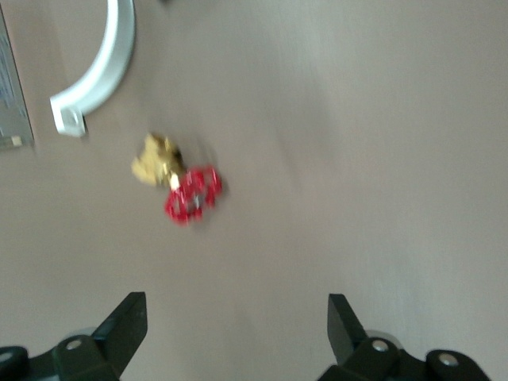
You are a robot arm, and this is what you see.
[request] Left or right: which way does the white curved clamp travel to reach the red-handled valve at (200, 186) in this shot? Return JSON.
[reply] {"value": "right"}
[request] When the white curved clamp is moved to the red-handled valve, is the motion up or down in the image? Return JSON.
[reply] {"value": "down"}
